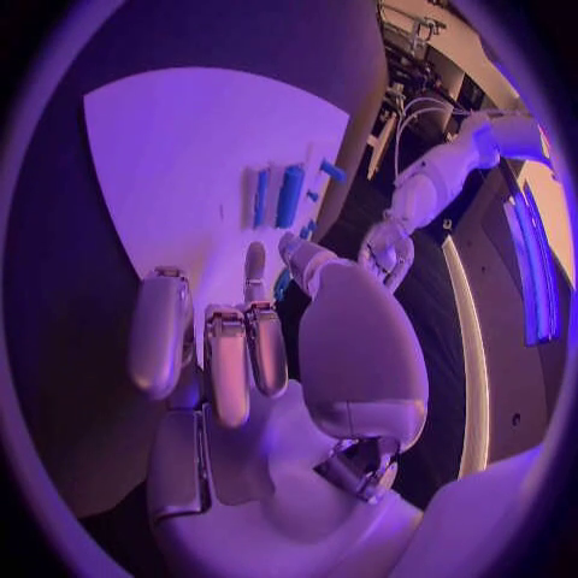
Which is the more faraway one, point column 353, row 147 or point column 192, row 220?
=> point column 353, row 147
What is the distance between the camera and point column 153, row 170, in inches? Number only.
=> 2.5
Depth to point column 425, row 283, please. Answer in inches. Number only.
=> 51.6
Can you tell how much farther the camera is from point column 411, row 307 than from point column 275, row 198, in inches? Number only.
=> 37.9
What's the 3D distance point column 192, row 220 to point column 353, row 147, in inches? Number only.
=> 19.3
Q: distance between point column 275, row 198 and point column 425, row 283, in inches? Number only.
=> 73.5
How much is the distance from point column 340, row 117 to point column 153, row 170, in inches? Number only.
=> 12.1
How far does the camera sit from point column 340, row 117, in inches? Number only.
=> 8.7
